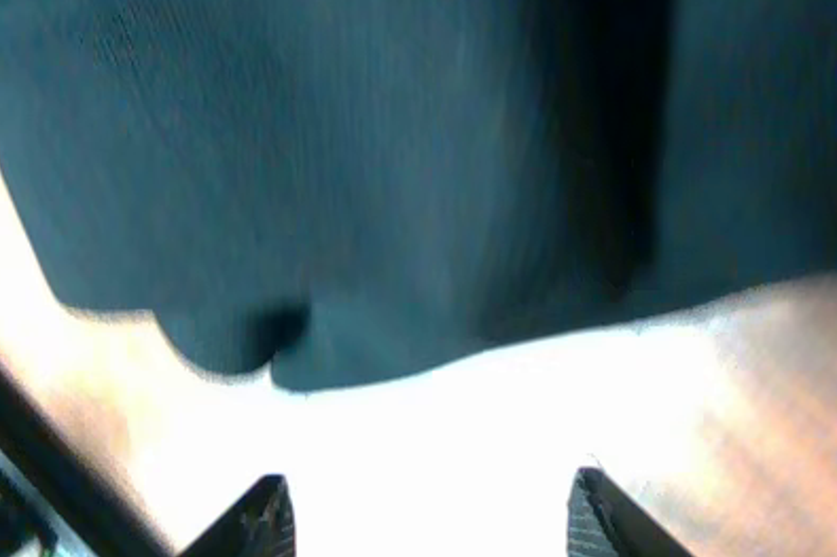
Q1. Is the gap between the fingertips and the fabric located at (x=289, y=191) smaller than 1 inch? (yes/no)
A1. No

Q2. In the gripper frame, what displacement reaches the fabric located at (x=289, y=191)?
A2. Left 23 mm; up 36 mm; forward 38 mm

